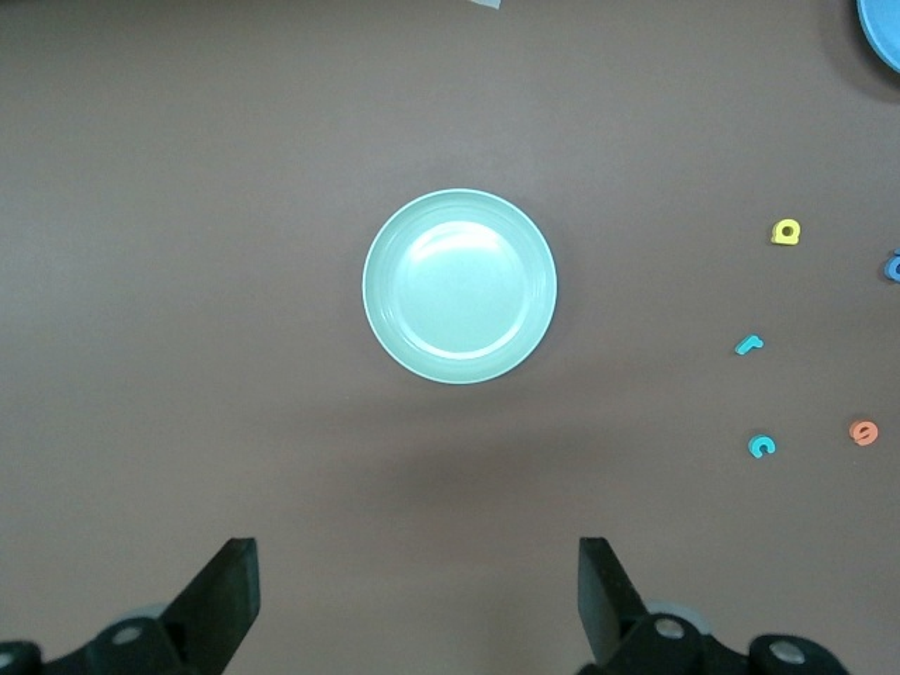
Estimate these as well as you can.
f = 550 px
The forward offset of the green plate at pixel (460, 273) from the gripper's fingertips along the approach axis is 0.41 metres.
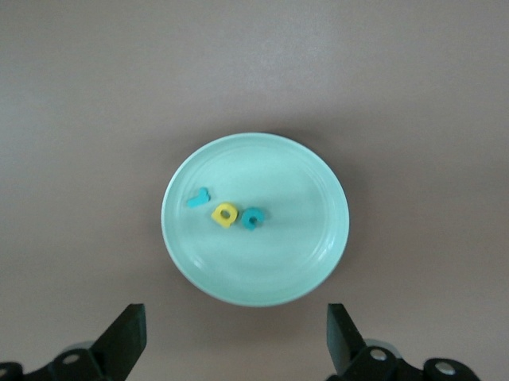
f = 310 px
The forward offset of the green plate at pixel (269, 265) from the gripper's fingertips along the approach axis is 0.19 metres.
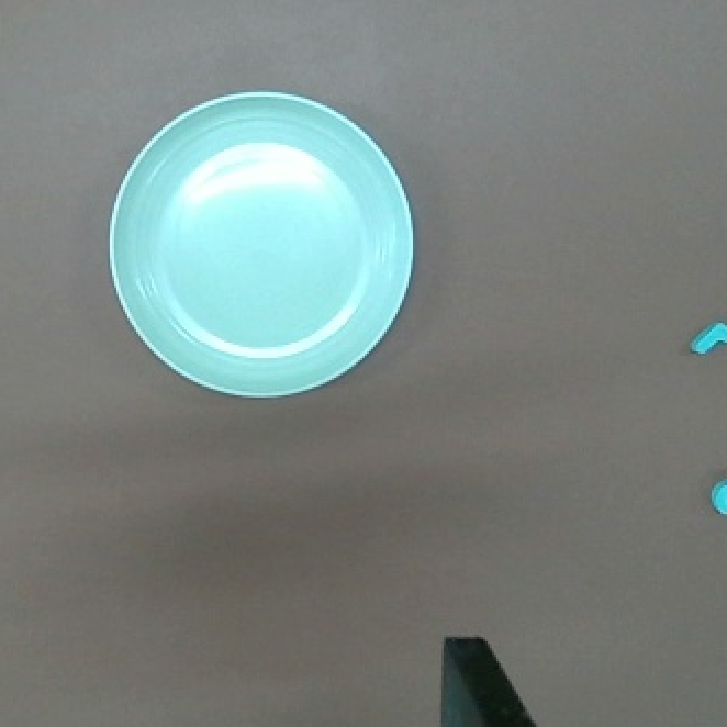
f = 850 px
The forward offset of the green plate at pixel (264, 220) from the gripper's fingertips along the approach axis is 0.41 metres.
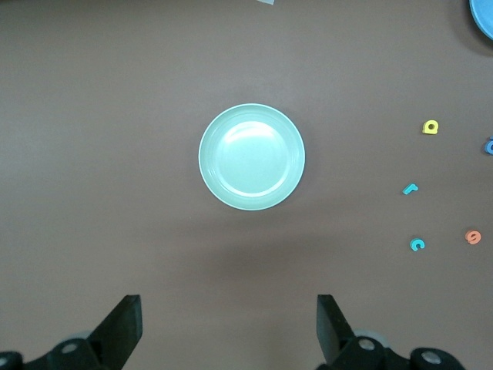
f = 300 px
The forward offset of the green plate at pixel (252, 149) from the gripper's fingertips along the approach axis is 0.41 metres.
